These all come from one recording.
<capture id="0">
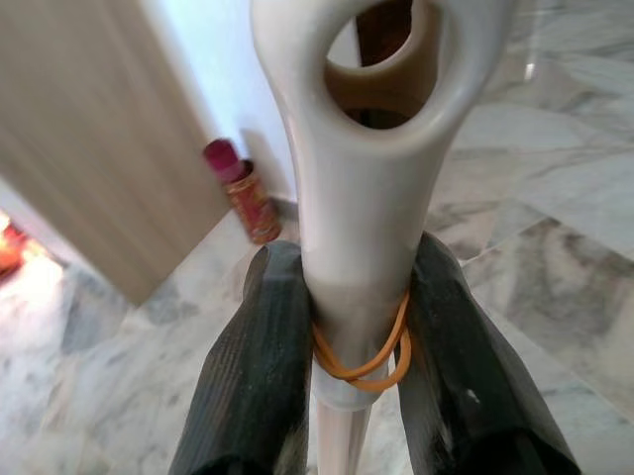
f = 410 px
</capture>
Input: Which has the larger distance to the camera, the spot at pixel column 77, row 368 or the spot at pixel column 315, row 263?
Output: The farther one is the spot at pixel column 77, row 368.
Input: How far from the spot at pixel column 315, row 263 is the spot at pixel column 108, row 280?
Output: roughly 1088 mm
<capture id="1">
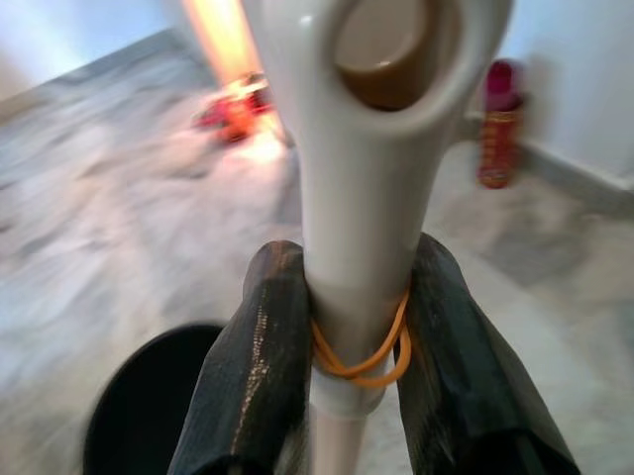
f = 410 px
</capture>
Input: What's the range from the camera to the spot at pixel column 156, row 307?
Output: 1030 mm.
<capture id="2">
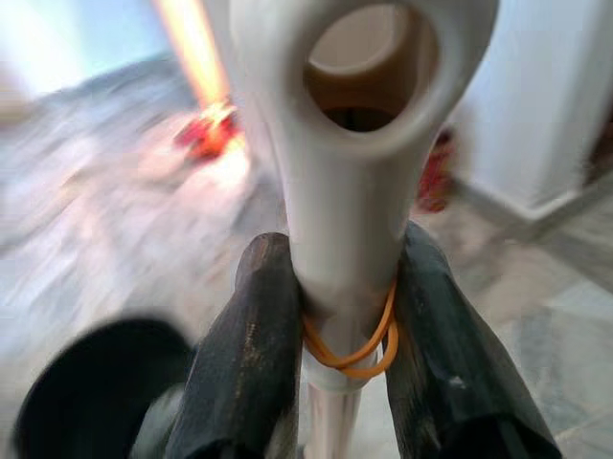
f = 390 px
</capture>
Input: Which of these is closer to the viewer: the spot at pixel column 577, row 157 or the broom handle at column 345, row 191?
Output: The broom handle at column 345, row 191 is nearer the lens.
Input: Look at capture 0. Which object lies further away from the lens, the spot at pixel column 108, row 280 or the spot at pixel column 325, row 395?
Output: The spot at pixel column 108, row 280 sits farther back.
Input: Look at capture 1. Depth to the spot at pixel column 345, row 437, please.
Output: Maybe 120 mm.
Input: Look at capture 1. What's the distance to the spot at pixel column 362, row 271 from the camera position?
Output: Approximately 68 mm.
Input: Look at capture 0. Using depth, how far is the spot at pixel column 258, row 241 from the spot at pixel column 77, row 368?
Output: Straight line: 565 mm.
